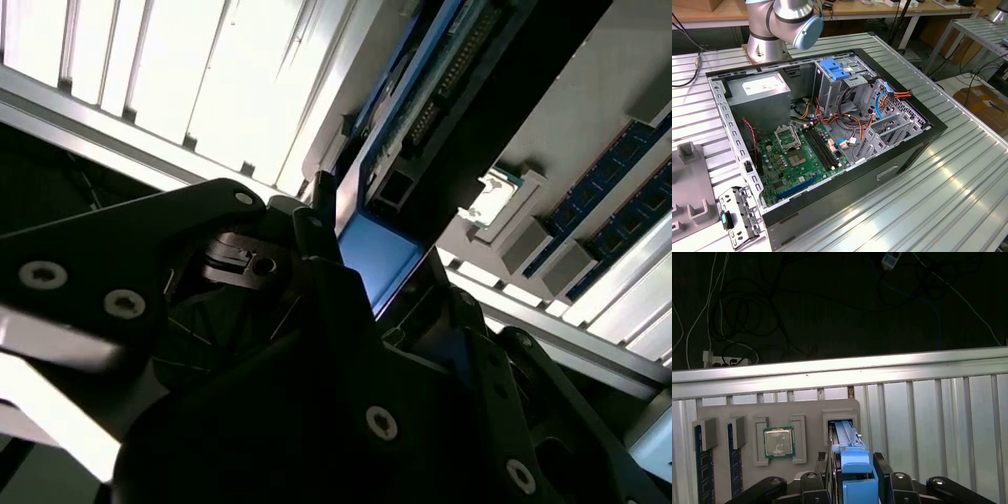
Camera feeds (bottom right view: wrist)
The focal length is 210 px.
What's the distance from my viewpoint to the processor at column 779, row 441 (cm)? 25.1 cm
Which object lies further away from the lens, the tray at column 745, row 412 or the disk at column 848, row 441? The tray
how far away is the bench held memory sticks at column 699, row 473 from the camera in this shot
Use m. 0.235 m
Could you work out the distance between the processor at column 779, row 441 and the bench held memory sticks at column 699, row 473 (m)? 0.095 m
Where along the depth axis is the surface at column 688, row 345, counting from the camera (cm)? 108.6 cm
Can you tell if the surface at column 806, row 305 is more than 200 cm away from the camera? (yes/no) No
